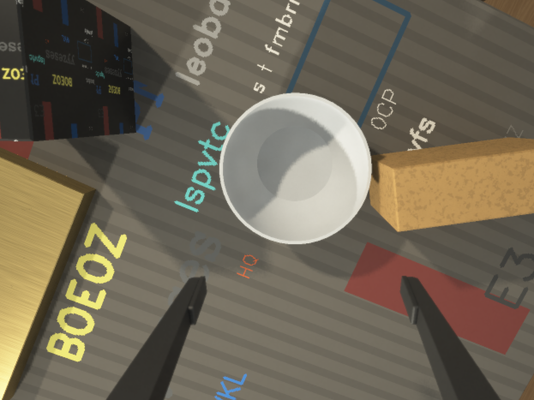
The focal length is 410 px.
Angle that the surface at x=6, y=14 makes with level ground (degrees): 0°
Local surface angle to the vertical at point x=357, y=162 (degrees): 22°
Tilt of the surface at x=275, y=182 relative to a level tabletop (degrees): 0°
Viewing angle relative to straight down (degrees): 11°
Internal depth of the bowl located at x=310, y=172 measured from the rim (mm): 35 millimeters
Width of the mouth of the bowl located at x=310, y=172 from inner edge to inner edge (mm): 79 millimeters
